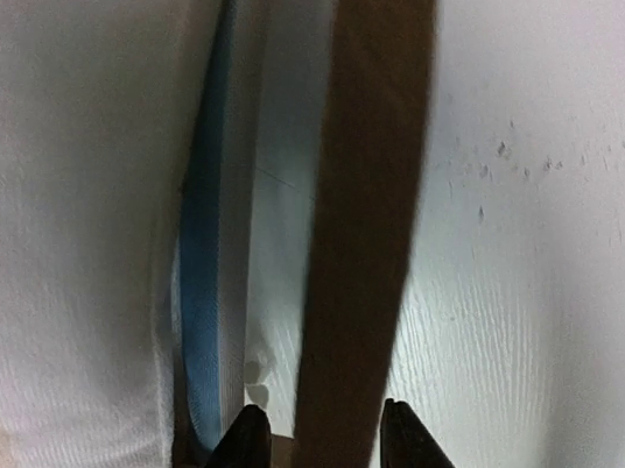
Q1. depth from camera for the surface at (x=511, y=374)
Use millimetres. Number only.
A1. 199

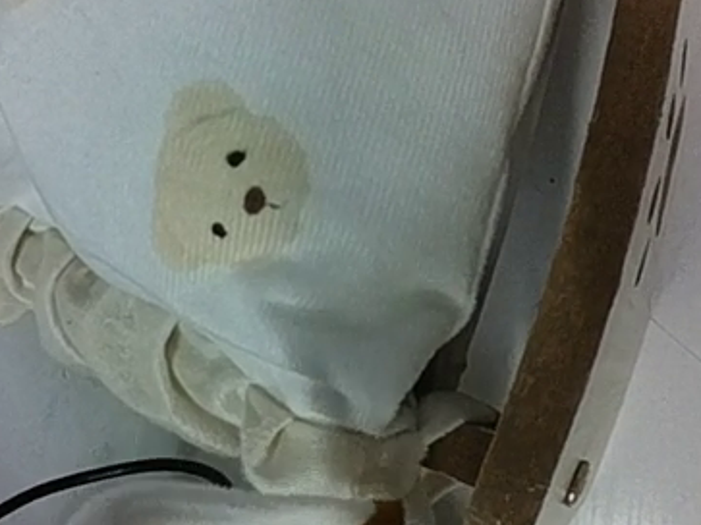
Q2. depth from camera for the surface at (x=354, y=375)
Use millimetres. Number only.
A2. 131

